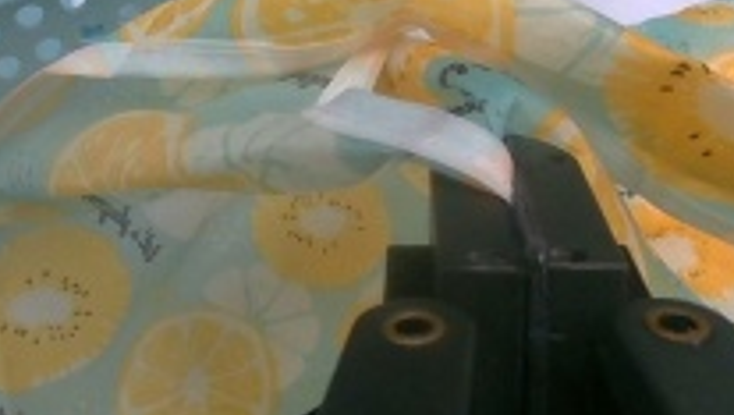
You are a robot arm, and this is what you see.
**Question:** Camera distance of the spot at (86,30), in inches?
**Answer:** 10.8 in

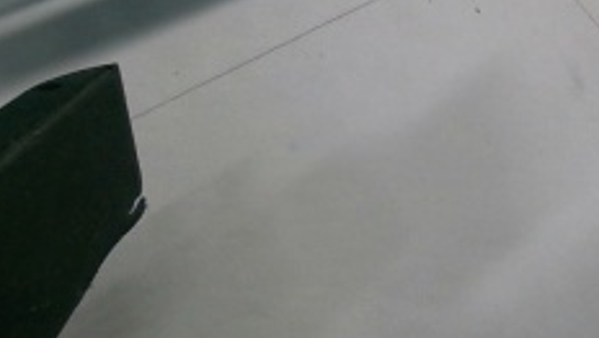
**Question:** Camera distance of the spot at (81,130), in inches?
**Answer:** 3.0 in

